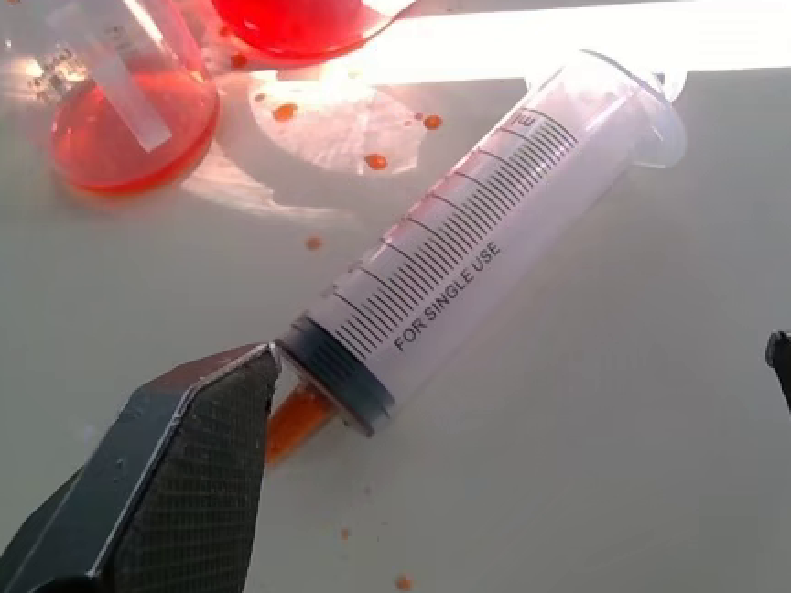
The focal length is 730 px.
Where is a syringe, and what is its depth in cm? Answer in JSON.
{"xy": [394, 317], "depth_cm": 19.4}
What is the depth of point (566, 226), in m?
0.214
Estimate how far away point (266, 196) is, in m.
0.261
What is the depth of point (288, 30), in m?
0.262
